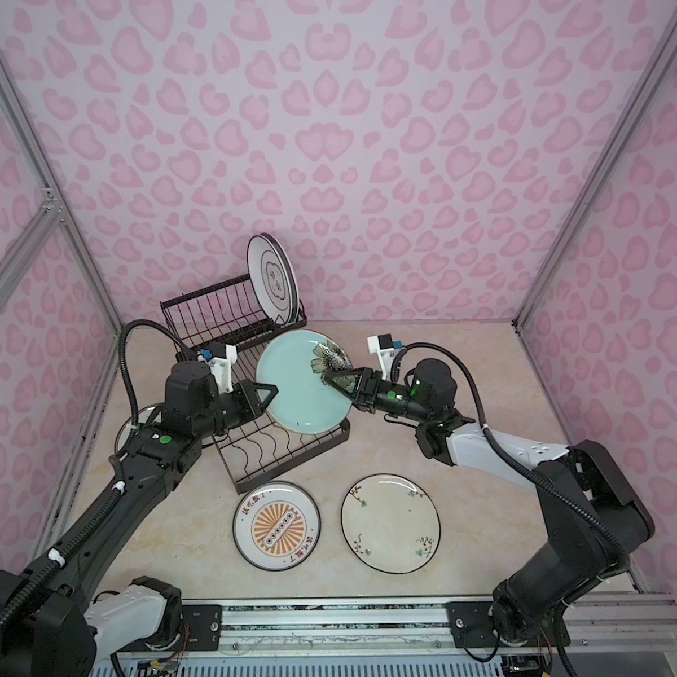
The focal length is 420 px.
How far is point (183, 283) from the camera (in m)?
1.15
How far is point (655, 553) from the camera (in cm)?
81.6
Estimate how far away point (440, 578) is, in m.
0.82
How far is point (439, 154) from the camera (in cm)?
90.6
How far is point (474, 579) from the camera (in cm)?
80.9
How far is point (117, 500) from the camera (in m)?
0.49
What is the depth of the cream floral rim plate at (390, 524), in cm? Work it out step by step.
True span ≈ 21.2 cm
Opposite edges: (355, 559), (426, 488)
Span in pixels = √((426 - 355)² + (559 - 488)²) = 100 px
Depth = focal length × true span / span in pixels = 420 × 21.2 / 100 = 89.0 cm
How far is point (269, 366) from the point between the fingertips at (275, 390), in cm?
4.4
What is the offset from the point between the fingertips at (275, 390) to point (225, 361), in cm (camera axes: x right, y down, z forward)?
-8.1, -5.3, -5.7
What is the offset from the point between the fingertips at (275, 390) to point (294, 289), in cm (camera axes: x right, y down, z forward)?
3.5, -19.6, 5.3
